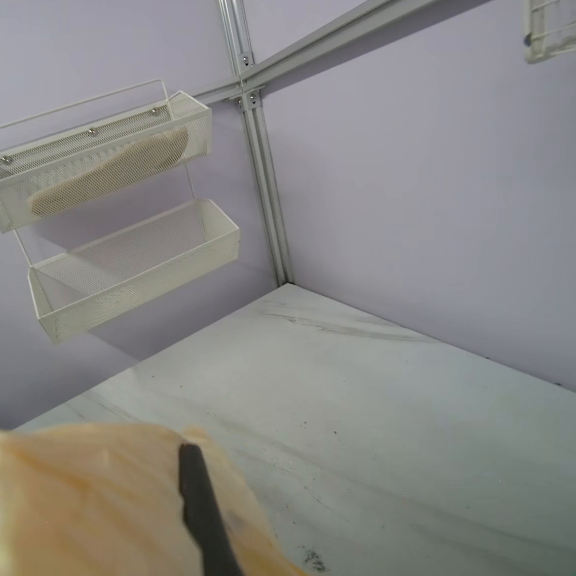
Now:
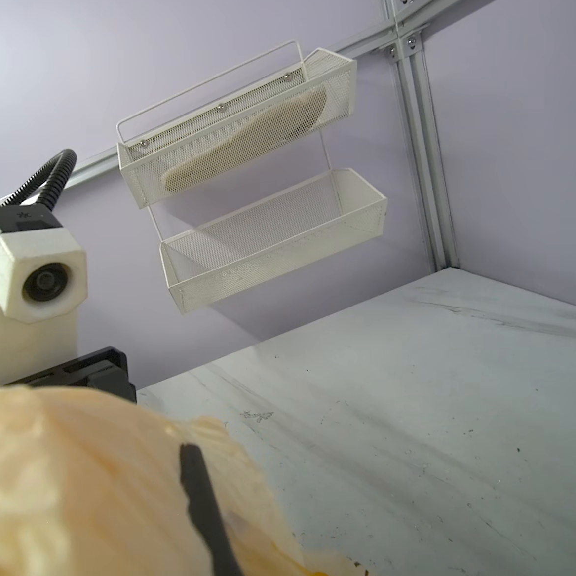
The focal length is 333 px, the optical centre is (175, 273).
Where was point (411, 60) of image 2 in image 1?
[253, 113]
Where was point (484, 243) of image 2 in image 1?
[309, 264]
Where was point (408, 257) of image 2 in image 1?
[258, 275]
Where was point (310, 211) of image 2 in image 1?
[179, 236]
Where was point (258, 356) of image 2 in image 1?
[136, 377]
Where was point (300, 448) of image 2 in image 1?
hidden
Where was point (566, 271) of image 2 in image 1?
[358, 286]
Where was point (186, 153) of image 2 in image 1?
[55, 177]
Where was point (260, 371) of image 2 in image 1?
[138, 393]
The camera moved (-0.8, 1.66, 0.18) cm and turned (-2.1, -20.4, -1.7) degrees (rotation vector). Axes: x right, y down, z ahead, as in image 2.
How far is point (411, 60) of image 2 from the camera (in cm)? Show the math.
In image 1: (253, 113)
Lens distortion: small, but non-square pixels can throw off triangulation
Estimated depth: about 53.7 cm
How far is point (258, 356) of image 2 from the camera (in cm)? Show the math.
In image 1: (136, 377)
Lens distortion: small, but non-square pixels can throw off triangulation
Estimated depth: about 58.8 cm
